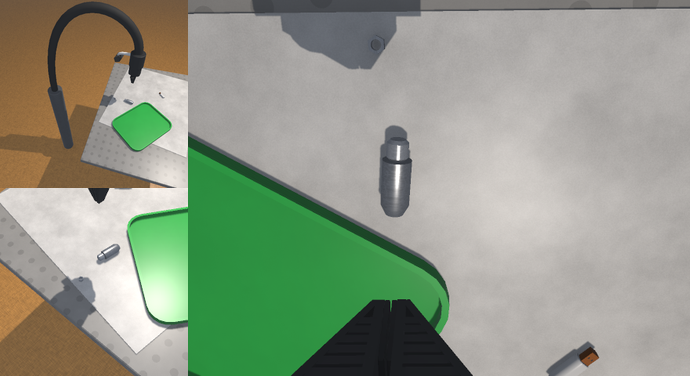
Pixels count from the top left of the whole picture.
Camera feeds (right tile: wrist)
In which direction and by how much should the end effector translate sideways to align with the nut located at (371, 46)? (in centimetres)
left: 2.0 cm
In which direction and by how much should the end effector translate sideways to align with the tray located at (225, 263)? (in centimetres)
left: 13.9 cm
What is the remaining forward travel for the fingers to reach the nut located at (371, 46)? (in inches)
5.8 in
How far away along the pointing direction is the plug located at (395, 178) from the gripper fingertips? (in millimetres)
133 mm
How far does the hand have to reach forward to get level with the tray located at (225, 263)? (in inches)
6.2 in
